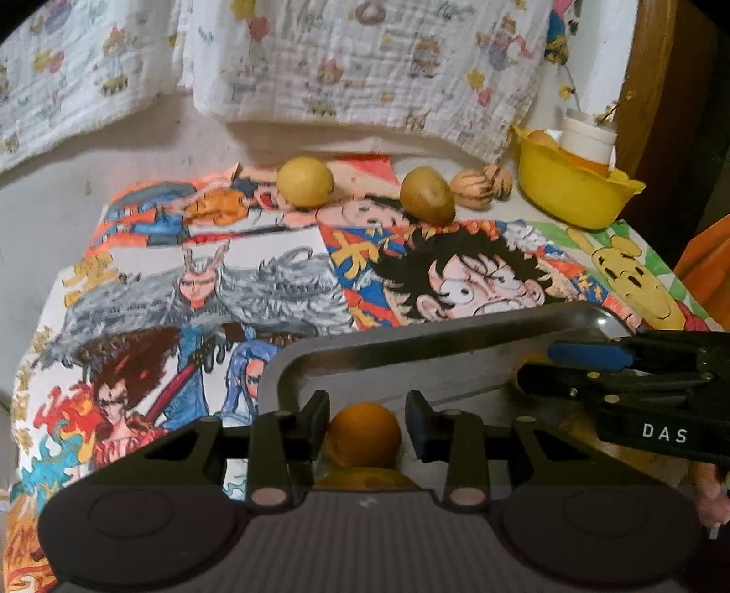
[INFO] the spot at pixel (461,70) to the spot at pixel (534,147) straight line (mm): 142
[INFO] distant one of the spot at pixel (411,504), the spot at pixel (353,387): spot at pixel (353,387)
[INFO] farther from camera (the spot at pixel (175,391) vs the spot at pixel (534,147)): spot at pixel (534,147)
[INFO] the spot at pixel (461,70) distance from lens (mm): 339
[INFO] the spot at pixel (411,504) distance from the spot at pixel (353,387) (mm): 139
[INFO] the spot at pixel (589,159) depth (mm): 353
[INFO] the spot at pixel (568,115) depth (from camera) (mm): 349
